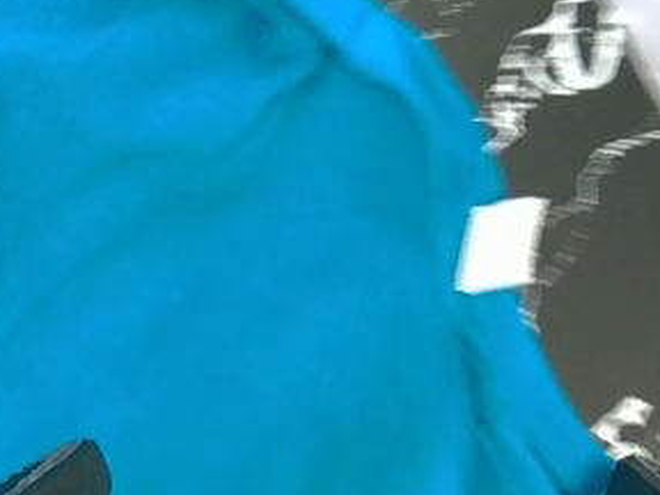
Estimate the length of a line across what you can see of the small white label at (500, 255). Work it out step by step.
Actual size ~ 2.5 cm
Opposite edges: (494, 289), (510, 201)
Size in pixels = sqrt((510 - 494)**2 + (289 - 201)**2) = 89 px
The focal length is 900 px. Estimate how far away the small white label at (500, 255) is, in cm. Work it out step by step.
Distance from the camera = focal length * actual size / size in pixels = 900 * 2.5 / 89 = 25.3 cm
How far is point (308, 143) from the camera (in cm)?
21.4
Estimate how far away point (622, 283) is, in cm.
28.9
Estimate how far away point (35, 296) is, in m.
0.198
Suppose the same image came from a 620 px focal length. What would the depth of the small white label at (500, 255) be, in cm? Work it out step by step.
Distance from the camera = focal length * actual size / size in pixels = 620 * 2.5 / 89 = 17.4 cm
